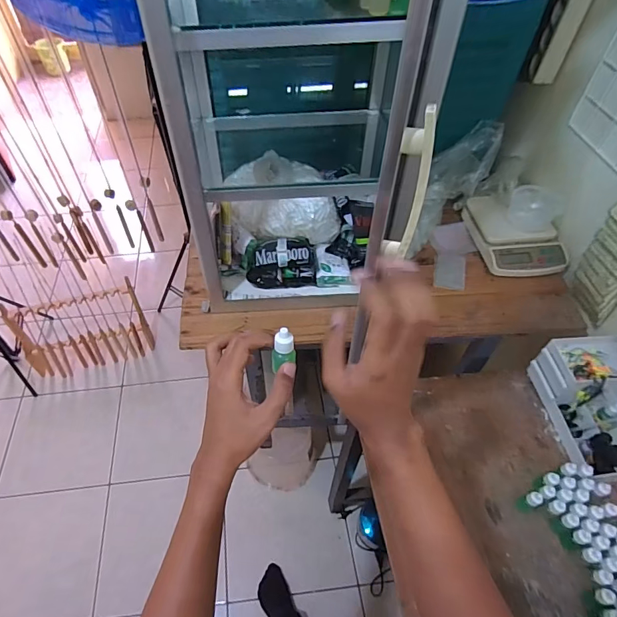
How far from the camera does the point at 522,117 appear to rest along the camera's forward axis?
956mm

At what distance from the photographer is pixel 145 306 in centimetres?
180.5

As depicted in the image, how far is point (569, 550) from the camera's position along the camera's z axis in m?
0.63

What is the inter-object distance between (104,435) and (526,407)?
1.34 metres

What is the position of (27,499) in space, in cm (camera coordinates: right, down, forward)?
(-95.4, 64.8, 128.3)

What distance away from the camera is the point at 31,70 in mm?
953

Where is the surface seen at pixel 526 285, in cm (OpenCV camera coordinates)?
(44.4, -4.4, 88.8)

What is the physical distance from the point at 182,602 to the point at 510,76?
3.569ft

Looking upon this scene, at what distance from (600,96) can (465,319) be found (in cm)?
45.0

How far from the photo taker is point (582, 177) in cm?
86.4

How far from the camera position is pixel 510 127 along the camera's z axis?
98.2 cm

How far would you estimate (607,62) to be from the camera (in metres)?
0.77

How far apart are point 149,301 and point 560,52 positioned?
5.259ft

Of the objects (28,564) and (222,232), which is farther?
(28,564)

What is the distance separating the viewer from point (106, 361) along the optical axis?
159.2 cm

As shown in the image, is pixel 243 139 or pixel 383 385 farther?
pixel 243 139

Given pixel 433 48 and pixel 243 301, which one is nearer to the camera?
pixel 433 48

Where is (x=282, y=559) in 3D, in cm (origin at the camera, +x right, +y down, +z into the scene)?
(-8.1, 76.9, 120.7)

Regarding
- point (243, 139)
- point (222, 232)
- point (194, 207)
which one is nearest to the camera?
point (194, 207)

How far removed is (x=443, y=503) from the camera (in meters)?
0.35

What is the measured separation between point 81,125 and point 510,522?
1316 mm

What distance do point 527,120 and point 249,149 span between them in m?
0.60

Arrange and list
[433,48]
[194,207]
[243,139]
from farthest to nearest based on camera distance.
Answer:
[243,139], [194,207], [433,48]
